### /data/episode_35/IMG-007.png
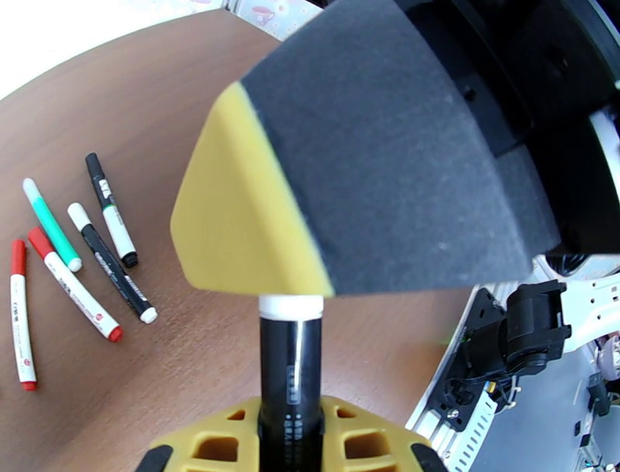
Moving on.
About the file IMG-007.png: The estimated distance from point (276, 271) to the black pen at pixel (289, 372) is thirty-one millimetres.
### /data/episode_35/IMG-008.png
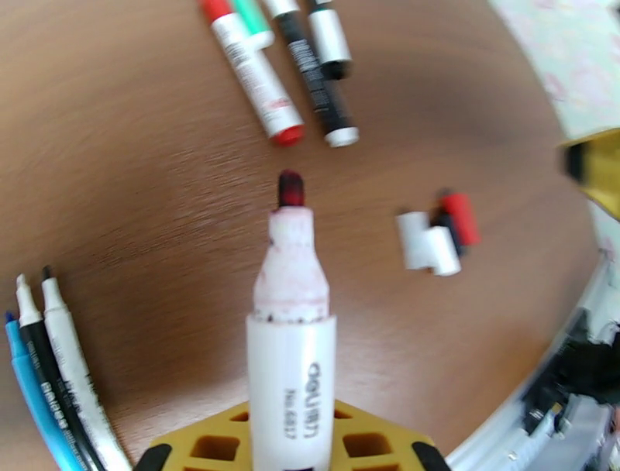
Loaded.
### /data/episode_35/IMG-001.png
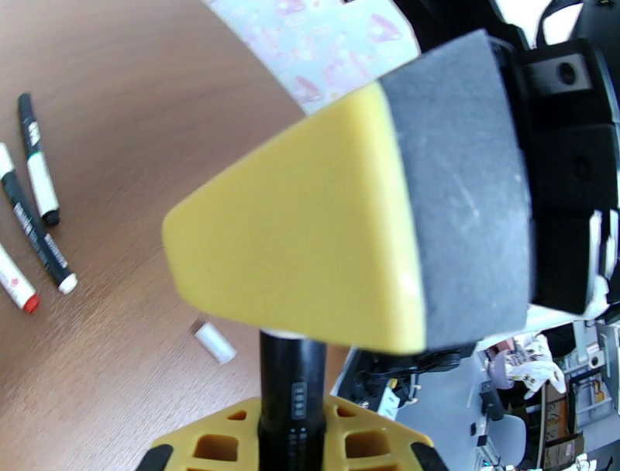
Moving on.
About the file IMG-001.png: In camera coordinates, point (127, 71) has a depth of three hundred six millimetres.
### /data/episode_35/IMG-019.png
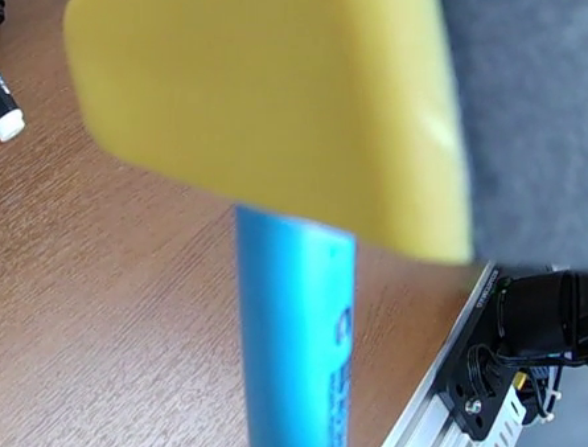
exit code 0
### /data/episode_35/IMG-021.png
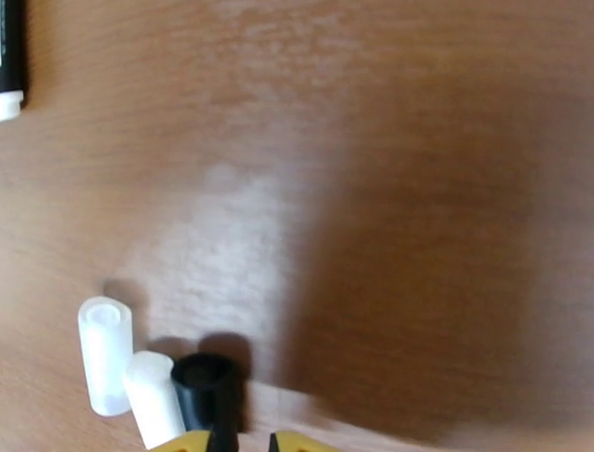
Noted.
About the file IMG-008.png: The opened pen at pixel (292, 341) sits forty-five millimetres from the camera.
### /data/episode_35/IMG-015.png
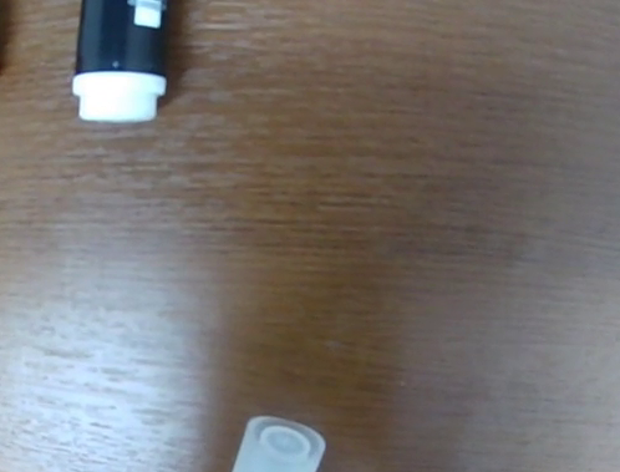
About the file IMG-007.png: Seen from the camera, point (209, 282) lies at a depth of sixty-two millimetres.
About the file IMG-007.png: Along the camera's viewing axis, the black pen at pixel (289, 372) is sixty-five millimetres out.
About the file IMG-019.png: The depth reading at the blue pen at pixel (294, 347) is sixty-six millimetres.
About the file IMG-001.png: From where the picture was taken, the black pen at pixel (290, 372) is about sixty-five millimetres away.
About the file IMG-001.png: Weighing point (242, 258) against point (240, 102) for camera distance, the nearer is point (242, 258).
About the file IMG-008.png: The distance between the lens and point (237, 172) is one hundred seventy-nine millimetres.
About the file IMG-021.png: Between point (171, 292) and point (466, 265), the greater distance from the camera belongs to point (171, 292).
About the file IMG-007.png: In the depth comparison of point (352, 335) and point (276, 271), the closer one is point (276, 271).
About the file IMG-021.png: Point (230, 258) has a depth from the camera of ninety-five millimetres.
